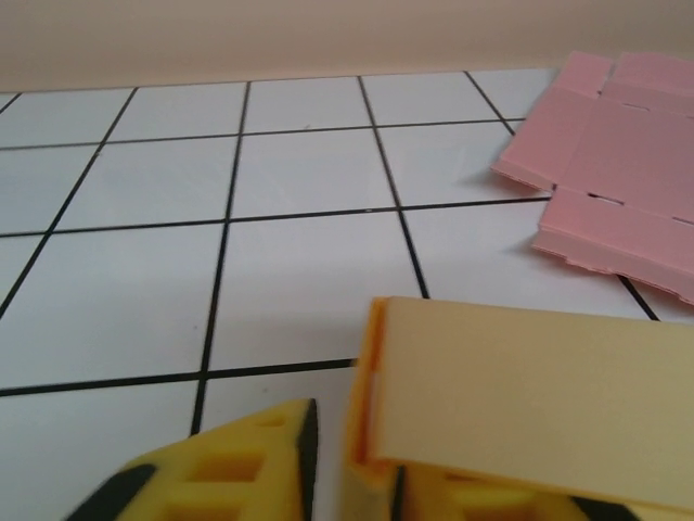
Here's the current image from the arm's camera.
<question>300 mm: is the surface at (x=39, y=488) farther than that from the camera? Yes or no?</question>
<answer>no</answer>
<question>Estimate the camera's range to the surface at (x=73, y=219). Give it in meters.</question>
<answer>It's about 0.248 m away.</answer>
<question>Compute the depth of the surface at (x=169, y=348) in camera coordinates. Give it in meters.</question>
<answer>Depth: 0.184 m.</answer>
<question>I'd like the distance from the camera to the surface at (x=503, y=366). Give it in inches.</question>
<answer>I'd say 3.0 in.</answer>
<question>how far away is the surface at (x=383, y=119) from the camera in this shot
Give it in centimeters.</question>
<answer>Looks like 33.0 cm.</answer>
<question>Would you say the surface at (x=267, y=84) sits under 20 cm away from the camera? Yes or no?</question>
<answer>no</answer>
